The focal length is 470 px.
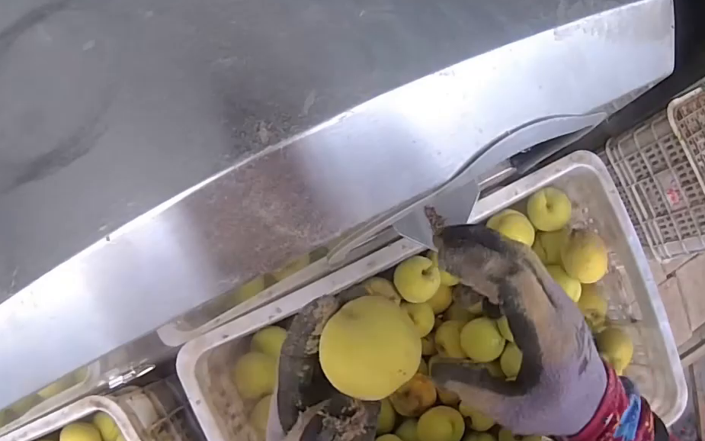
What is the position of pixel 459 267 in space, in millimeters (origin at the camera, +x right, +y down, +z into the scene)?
(59, 25, 251)

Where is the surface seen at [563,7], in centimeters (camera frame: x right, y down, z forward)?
(9.6, -9.8, 18.2)

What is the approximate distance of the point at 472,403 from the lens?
0.258m

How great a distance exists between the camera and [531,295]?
0.240 metres

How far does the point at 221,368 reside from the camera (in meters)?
0.539

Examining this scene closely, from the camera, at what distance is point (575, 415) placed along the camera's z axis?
24.9cm

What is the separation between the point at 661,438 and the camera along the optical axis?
26.8 cm

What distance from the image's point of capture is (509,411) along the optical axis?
248 millimetres

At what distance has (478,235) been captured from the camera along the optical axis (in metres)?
0.273

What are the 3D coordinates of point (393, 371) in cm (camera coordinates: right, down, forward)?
(2.4, 8.6, 25.9)

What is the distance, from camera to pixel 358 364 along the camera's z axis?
0.261 meters

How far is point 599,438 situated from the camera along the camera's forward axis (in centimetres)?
25.2
